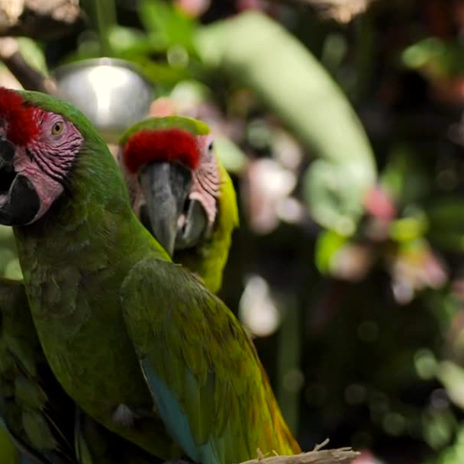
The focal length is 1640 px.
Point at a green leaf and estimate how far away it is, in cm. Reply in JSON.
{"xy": [300, 107], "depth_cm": 216.1}
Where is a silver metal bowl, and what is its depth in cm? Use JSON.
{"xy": [106, 93], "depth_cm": 165.7}
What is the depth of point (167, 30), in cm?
228.9
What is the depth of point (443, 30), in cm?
249.1
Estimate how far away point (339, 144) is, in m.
2.157
